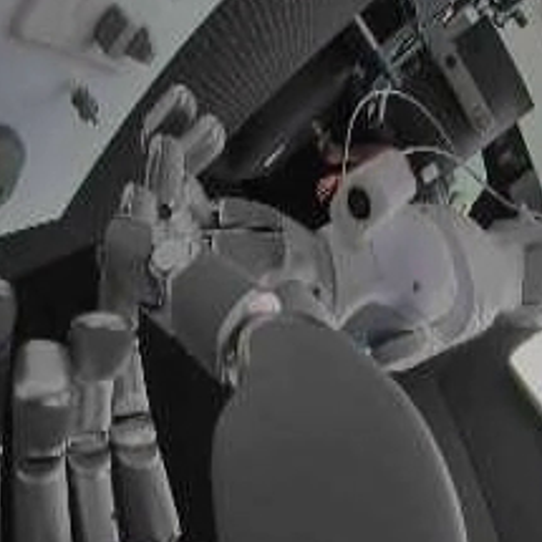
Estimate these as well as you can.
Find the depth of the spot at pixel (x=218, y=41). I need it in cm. That's 32.8cm.
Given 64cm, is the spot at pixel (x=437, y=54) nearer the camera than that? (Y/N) N.
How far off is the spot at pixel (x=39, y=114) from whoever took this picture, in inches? Around 7.4in.
